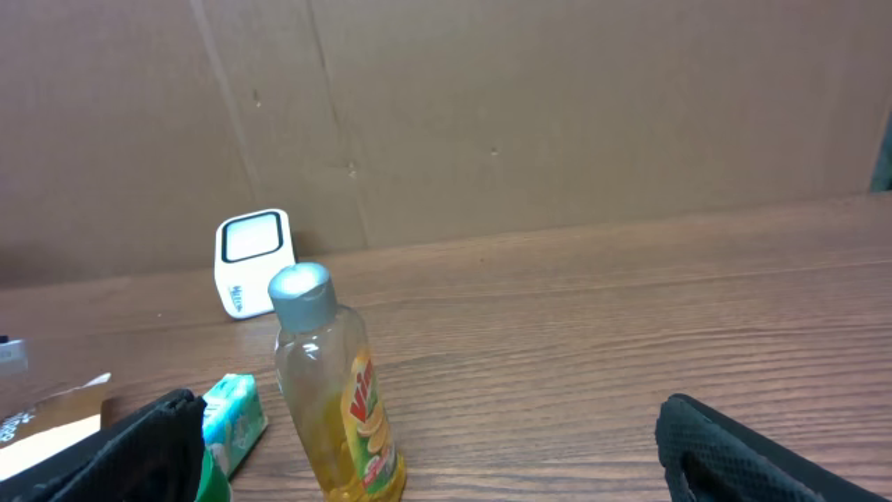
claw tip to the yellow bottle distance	147 mm.
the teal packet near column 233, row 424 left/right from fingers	150 mm to the left.
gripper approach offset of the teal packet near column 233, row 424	167 mm.
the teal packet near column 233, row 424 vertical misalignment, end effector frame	175 mm down.
